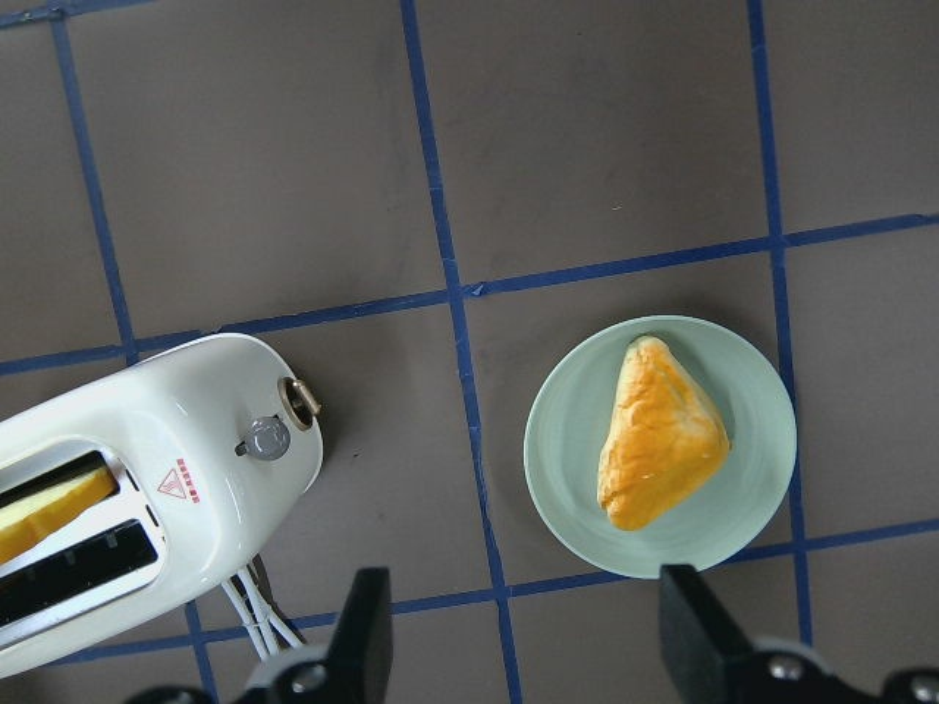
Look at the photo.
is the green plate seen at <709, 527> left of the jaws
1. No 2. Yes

1

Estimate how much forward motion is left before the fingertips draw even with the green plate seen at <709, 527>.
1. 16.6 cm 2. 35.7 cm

2

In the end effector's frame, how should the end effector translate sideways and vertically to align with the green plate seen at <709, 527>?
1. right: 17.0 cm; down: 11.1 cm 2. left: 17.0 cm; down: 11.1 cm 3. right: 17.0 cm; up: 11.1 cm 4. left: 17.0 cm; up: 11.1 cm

1

